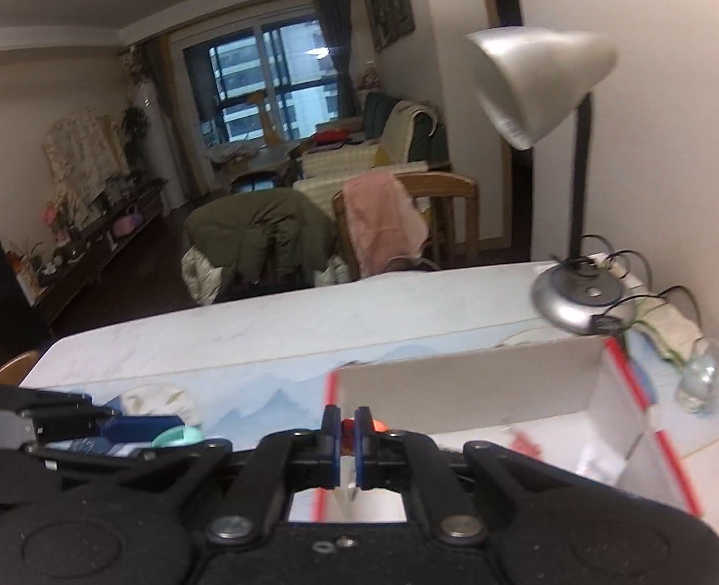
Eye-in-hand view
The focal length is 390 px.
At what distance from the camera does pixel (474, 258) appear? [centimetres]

122.8 cm

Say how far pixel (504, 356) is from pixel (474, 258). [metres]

0.932 m

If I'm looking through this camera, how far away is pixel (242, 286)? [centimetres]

142.0 cm

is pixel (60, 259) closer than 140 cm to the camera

nope

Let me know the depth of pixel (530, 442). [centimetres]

34.2 cm

